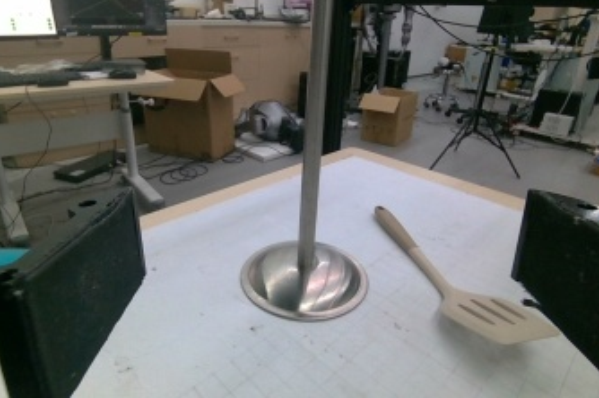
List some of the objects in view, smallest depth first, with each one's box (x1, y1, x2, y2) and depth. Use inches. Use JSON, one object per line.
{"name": "beige slotted spatula", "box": [375, 206, 560, 344], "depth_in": 14.4}
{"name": "shiny metal bowl", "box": [240, 242, 368, 321], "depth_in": 17.7}
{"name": "cardboard box", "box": [140, 48, 244, 161], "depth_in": 93.6}
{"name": "cardboard box", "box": [360, 88, 418, 147], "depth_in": 112.6}
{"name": "black tripod", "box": [430, 38, 520, 179], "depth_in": 120.3}
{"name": "computer tower", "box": [529, 90, 583, 127], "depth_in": 126.3}
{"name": "cardboard box", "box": [445, 45, 468, 63], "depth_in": 156.4}

